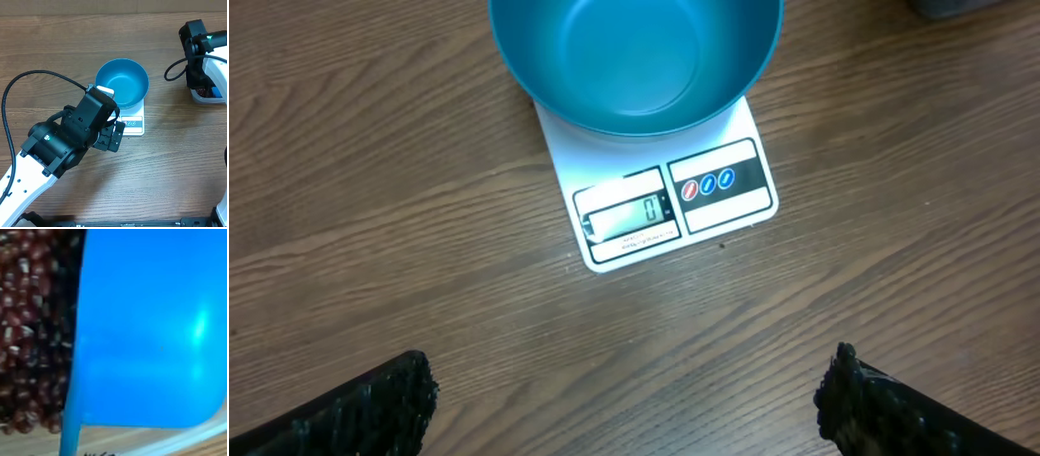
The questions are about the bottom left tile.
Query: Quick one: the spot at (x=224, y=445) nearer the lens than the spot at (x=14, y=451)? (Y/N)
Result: N
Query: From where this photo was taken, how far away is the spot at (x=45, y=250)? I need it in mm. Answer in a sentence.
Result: By my estimate, the spot at (x=45, y=250) is 147 mm from the camera.
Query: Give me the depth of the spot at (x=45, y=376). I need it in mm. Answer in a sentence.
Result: The depth at the spot at (x=45, y=376) is 159 mm.
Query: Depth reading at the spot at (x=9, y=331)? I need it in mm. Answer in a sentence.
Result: From the viewpoint of this photo, the spot at (x=9, y=331) is 149 mm away.
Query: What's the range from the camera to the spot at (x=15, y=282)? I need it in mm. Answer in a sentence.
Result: In this image, the depth of the spot at (x=15, y=282) is roughly 146 mm.
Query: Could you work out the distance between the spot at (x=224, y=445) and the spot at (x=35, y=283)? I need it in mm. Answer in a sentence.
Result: Measured in 3D, the distance from the spot at (x=224, y=445) to the spot at (x=35, y=283) is 207 mm.
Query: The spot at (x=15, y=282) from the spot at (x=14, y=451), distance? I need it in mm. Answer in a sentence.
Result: As the crow flies, the spot at (x=15, y=282) to the spot at (x=14, y=451) is 112 mm.
